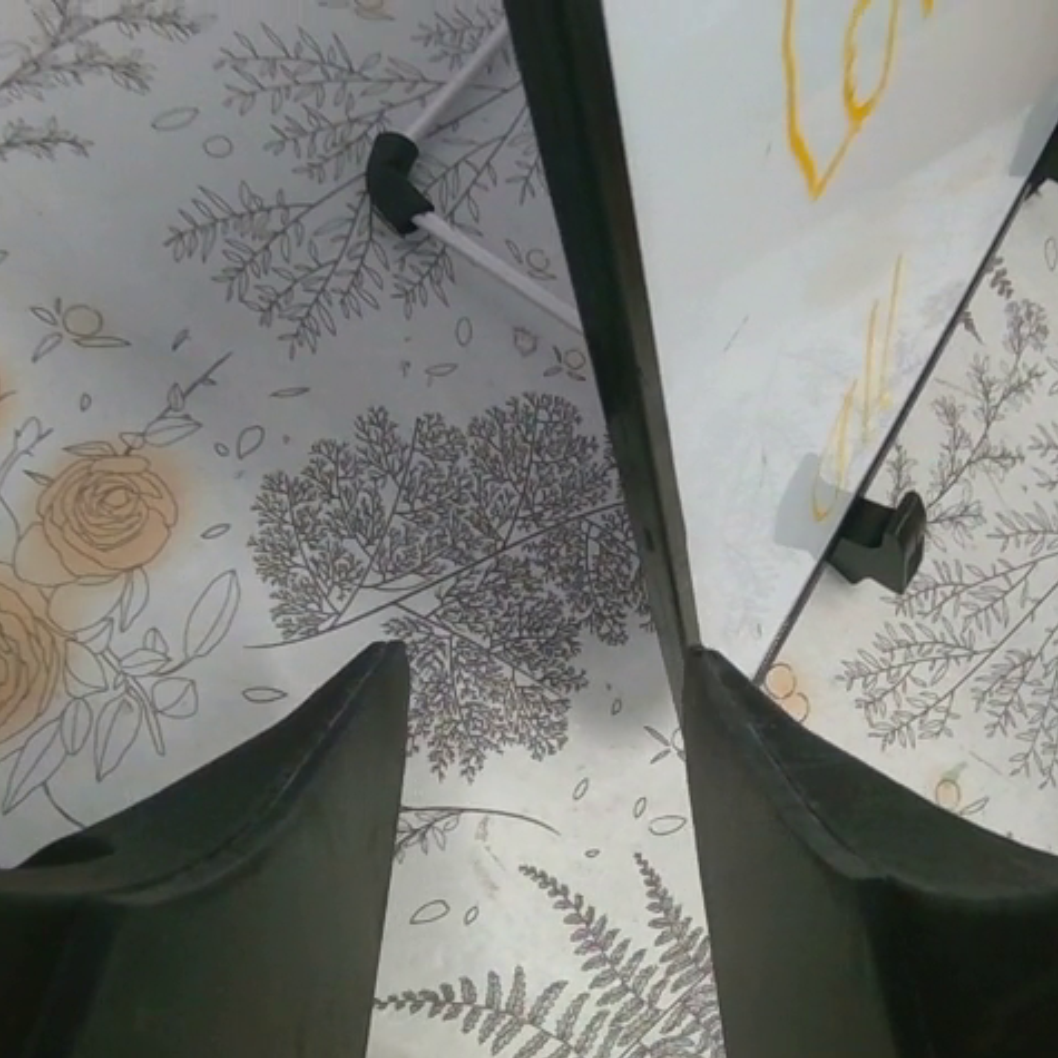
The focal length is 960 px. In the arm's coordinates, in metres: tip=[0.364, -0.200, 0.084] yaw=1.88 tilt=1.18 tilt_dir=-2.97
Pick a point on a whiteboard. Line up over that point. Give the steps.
Whiteboard: at (838, 123)
Spot straight below the gripper: (443, 713)
Gap right in the picture ≈ 0.019 m
Gap up in the picture ≈ 0.061 m
Picture right, in the arm's axes = (cos(yaw), sin(yaw)) = (cos(1.88), sin(1.88)) = (-0.304, 0.953)
Picture up, in the arm's axes = (-sin(yaw), cos(yaw)) = (-0.953, -0.304)
Move = gap right · picture right + gap up · picture up = 0.019 · (-0.304, 0.953) + 0.061 · (-0.953, -0.304) = (-0.064, 0.000) m
Goal = tip + move = (0.364, -0.200) + (-0.064, 0.000) = (0.300, -0.200) m
Distance to move = √((-0.064)² + 0.000²) = 0.064 m
Already lined up (within 0.02 m)? 0.064 ≥ 0.02, so no
